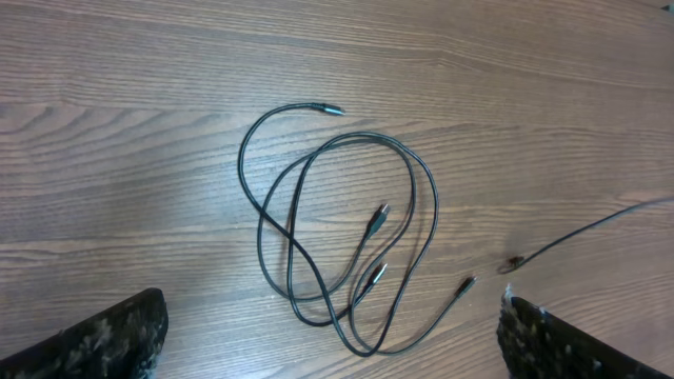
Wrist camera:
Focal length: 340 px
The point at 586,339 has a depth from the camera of 7 cm.
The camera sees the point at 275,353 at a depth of 38 cm.
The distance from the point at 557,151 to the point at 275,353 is 54 cm.
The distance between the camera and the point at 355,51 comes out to 43 cm.
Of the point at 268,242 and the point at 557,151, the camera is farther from the point at 557,151.
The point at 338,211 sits 42 cm from the camera.
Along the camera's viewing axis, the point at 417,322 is 45 cm out.
